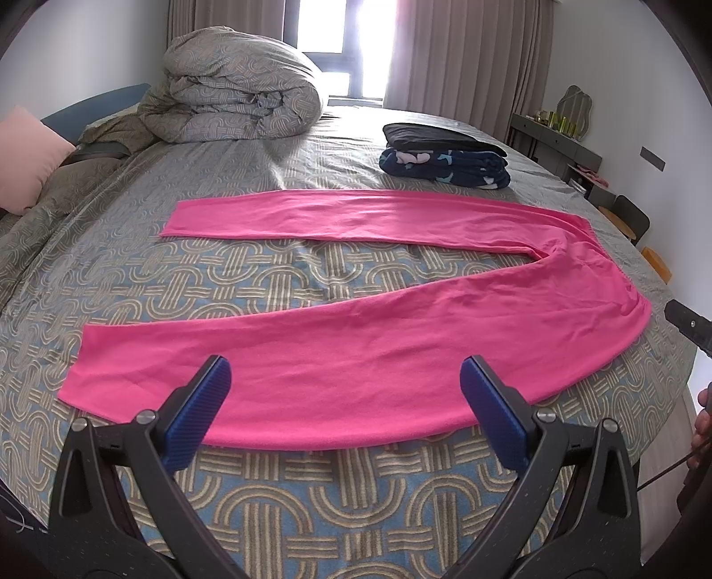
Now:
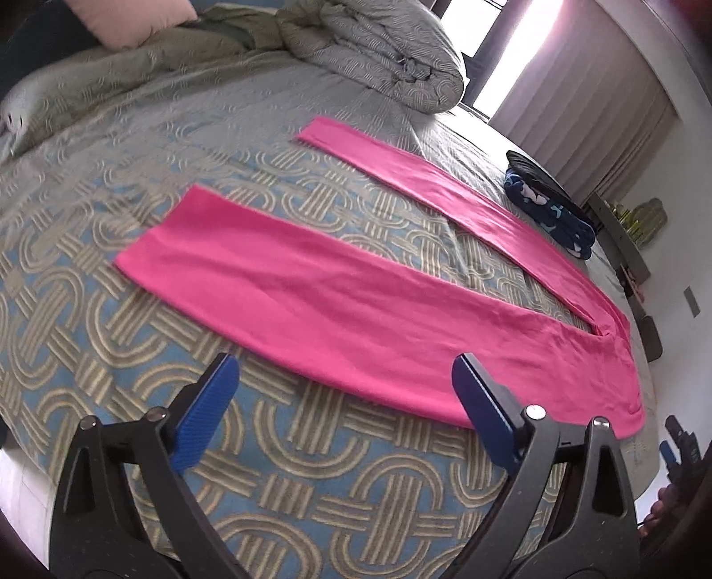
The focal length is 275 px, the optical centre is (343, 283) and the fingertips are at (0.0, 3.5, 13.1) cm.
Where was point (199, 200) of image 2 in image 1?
[91, 333]
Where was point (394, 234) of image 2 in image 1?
[240, 287]
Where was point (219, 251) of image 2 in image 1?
[109, 367]
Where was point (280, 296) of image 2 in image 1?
[147, 385]
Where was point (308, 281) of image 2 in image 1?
[163, 365]
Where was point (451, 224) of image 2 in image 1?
[308, 243]
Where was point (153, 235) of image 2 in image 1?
[73, 370]
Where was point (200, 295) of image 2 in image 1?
[104, 401]
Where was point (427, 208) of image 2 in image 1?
[280, 240]
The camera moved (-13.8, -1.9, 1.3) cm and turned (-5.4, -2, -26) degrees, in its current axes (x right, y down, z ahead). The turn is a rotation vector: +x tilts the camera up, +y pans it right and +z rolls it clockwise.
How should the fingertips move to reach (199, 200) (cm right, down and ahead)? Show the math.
Match in image 1: (91, 333)
Lens distortion: too large to triangulate
Estimated depth ~ 18.7 cm
Right of the camera ~ -11.3 cm
Down from the camera ~ -6.5 cm
Offset = (right, down, depth) - fingertips = (-11.3, -6.5, 18.7) - (0.0, 3.5, 13.1) = (-11.3, -10.0, 5.6) cm
Between the fingers? no
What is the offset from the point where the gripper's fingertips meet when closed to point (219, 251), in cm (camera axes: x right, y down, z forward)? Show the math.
Match in image 1: (109, 367)
Lens distortion: too large to triangulate
Estimated depth ~ 17.7 cm
Right of the camera ~ -8.6 cm
Down from the camera ~ -2.2 cm
Offset = (right, down, depth) - fingertips = (-8.6, -2.2, 17.7) - (0.0, 3.5, 13.1) = (-8.6, -5.7, 4.6) cm
Between the fingers? no
